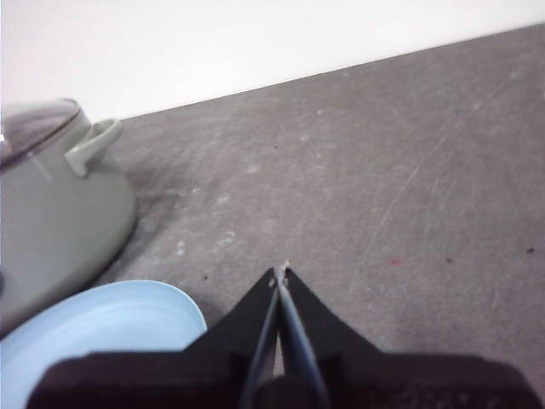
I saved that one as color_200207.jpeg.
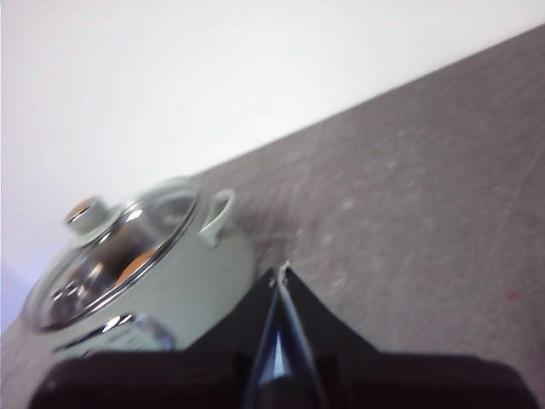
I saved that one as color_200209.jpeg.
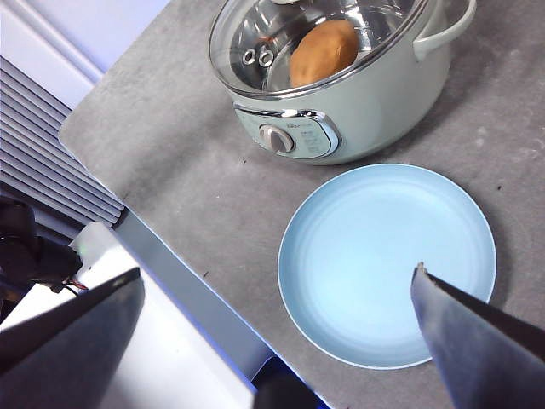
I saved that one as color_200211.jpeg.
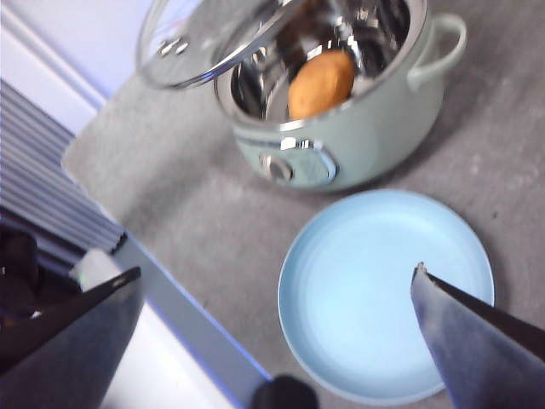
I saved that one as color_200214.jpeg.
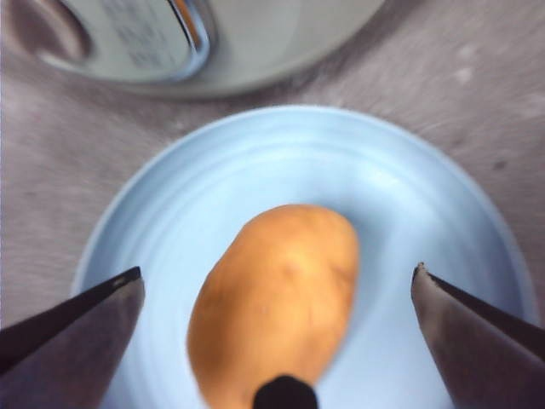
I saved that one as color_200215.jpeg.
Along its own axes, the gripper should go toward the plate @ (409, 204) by 6.6cm to the right and 0.1cm up.
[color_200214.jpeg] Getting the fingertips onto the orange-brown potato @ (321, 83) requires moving 4.6cm to the right, 4.3cm up and 31.9cm forward.
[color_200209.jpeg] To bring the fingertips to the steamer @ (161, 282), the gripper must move 11.1cm to the left, 12.9cm down and 19.7cm forward.
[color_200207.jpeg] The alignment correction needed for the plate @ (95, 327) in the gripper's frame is 14.8cm to the left and 13.4cm down.
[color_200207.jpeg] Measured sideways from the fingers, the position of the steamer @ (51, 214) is 18.5cm to the left.
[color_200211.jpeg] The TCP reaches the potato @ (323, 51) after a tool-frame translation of 4.7cm to the right, 7.5cm up and 31.6cm forward.
